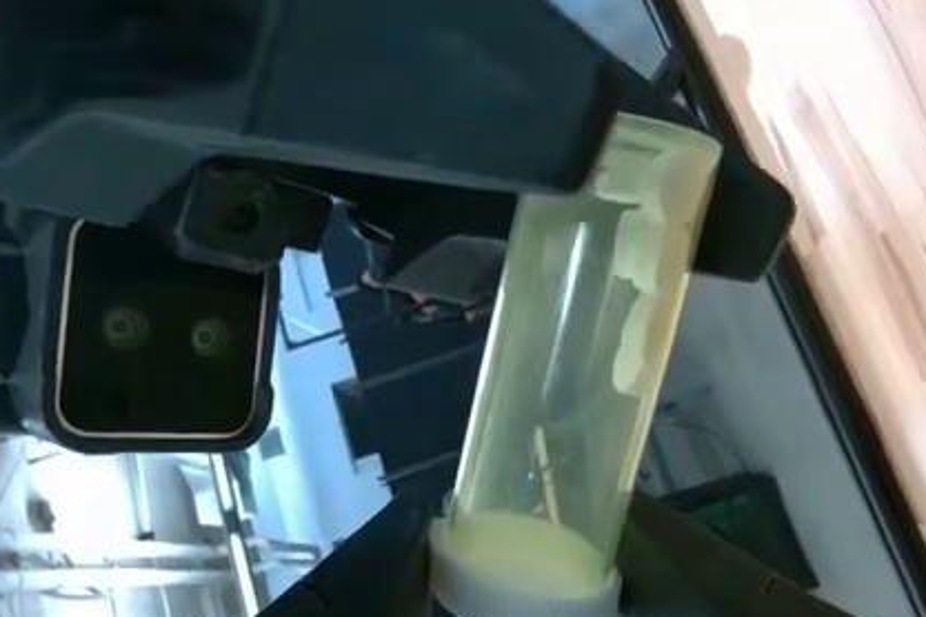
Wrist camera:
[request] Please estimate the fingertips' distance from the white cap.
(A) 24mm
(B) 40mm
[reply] A
